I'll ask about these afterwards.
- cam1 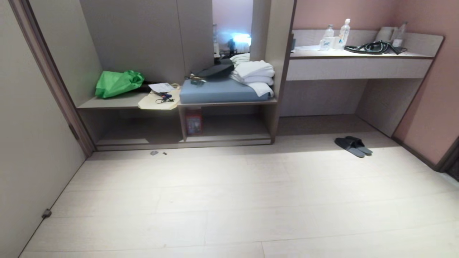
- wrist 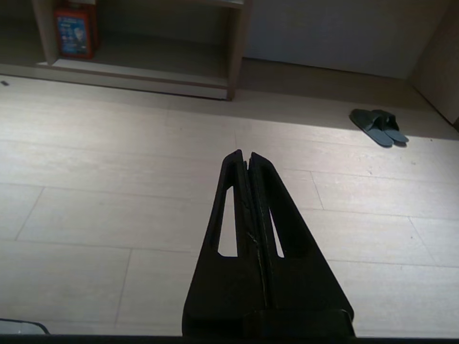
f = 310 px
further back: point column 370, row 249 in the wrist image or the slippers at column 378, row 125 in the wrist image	the slippers at column 378, row 125 in the wrist image
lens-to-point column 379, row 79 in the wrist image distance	194 centimetres
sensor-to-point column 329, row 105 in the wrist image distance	160 centimetres
